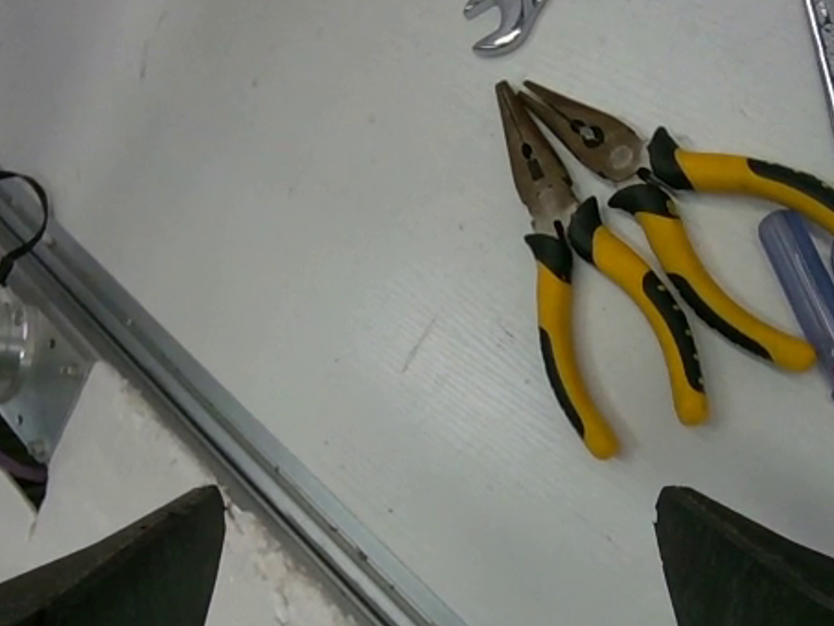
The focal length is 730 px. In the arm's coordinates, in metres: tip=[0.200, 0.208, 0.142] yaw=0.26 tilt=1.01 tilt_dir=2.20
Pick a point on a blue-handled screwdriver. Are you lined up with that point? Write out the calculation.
Blue-handled screwdriver: at (827, 324)
Where the gripper would land if it went straight down: (639, 473)
Offset right in the image ~ 0.068 m
Offset up in the image ~ 0.050 m
Image right, in the arm's axes = (cos(yaw), sin(yaw)) = (cos(0.26), sin(0.26)) = (0.966, 0.257)
Image up, in the arm's axes = (-sin(yaw), cos(yaw)) = (-0.257, 0.966)
Move = offset right * image right + offset up * image up = 0.068 * (0.966, 0.257) + 0.050 * (-0.257, 0.966) = (0.053, 0.066) m
New position = tip + move = (0.200, 0.208) + (0.053, 0.066) = (0.253, 0.274) m
Length of the move = sqrt(0.053**2 + 0.066**2) = 0.085 m
Lined up (within 0.02 m)? 0.085 >= 0.02, so no
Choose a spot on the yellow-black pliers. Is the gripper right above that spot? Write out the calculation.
Yellow-black pliers: at (540, 175)
Where the gripper would land if it went straight down: (639, 473)
Offset right in the image ~ -0.032 m
Offset up in the image ~ 0.120 m
Image right, in the arm's axes = (cos(yaw), sin(yaw)) = (cos(0.26), sin(0.26)) = (0.966, 0.257)
Image up, in the arm's axes = (-sin(yaw), cos(yaw)) = (-0.257, 0.966)
Move = offset right * image right + offset up * image up = -0.032 * (0.966, 0.257) + 0.120 * (-0.257, 0.966) = (-0.062, 0.108) m
New position = tip + move = (0.200, 0.208) + (-0.062, 0.108) = (0.138, 0.316) m
Length of the move = sqrt((-0.062)**2 + 0.108**2) = 0.125 m
Lined up (within 0.02 m)? 0.125 >= 0.02, so no
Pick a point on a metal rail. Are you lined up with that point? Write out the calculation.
Metal rail: at (61, 278)
Where the gripper would land if it went straight down: (639, 473)
Offset right in the image ~ -0.370 m
Offset up in the image ~ 0.122 m
Image right, in the arm's axes = (cos(yaw), sin(yaw)) = (cos(0.26), sin(0.26)) = (0.966, 0.257)
Image up, in the arm's axes = (-sin(yaw), cos(yaw)) = (-0.257, 0.966)
Move = offset right * image right + offset up * image up = -0.370 * (0.966, 0.257) + 0.122 * (-0.257, 0.966) = (-0.389, 0.023) m
New position = tip + move = (0.200, 0.208) + (-0.389, 0.023) = (-0.189, 0.231) m
Length of the move = sqrt((-0.389)**2 + 0.023**2) = 0.390 m
Lined up (within 0.02 m)? 0.390 >= 0.02, so no
